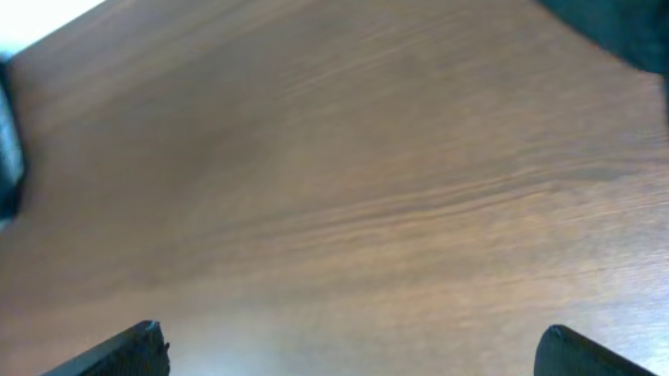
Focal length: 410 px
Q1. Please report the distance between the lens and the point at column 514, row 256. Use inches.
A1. 14.3

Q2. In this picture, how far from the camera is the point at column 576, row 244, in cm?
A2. 34.3

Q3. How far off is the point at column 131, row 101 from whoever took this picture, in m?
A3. 0.581

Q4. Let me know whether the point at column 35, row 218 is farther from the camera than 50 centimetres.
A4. Yep

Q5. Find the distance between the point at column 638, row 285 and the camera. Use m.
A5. 0.322

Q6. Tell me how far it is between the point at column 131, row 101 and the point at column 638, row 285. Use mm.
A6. 623

